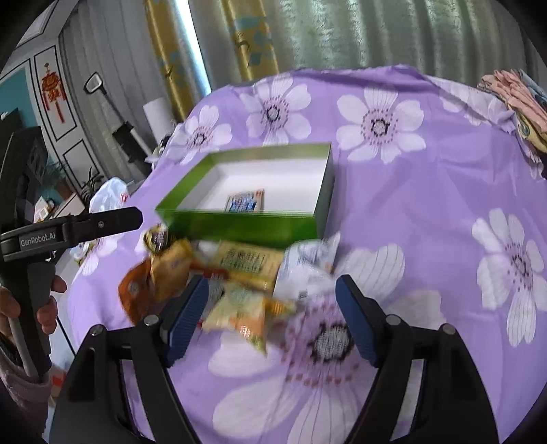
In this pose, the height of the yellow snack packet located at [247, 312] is 4.0 cm.
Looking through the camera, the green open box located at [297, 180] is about 40.1 cm away.
